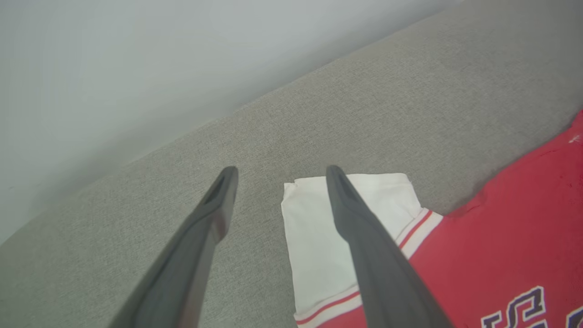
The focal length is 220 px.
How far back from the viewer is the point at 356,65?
12.98 inches

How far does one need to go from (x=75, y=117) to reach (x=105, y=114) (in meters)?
0.039

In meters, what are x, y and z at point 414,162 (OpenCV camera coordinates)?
(0.140, 0.007, 0.253)

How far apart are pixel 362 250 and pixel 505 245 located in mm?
244

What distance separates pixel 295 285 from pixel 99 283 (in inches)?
8.43

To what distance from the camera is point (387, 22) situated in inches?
19.10

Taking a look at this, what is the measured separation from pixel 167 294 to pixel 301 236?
7.32 inches

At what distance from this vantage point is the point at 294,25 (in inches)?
15.15

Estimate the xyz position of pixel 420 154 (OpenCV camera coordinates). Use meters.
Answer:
(0.150, -0.002, 0.256)

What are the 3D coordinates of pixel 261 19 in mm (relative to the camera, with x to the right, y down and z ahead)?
(-46, -215, 347)

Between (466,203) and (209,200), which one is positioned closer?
(209,200)

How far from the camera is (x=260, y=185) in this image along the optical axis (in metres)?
0.259

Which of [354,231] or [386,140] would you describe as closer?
[354,231]

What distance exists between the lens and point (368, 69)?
324 mm

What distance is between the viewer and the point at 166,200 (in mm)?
265

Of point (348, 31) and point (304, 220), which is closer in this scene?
point (304, 220)

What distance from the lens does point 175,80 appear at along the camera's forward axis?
361 mm

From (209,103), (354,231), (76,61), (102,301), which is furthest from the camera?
(209,103)

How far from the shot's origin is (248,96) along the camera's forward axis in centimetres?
46.8

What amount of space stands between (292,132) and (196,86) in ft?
0.718

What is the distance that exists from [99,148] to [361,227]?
49.4cm

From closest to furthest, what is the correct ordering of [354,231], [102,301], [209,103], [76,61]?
[354,231], [102,301], [76,61], [209,103]

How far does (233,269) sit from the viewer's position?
22.4 cm
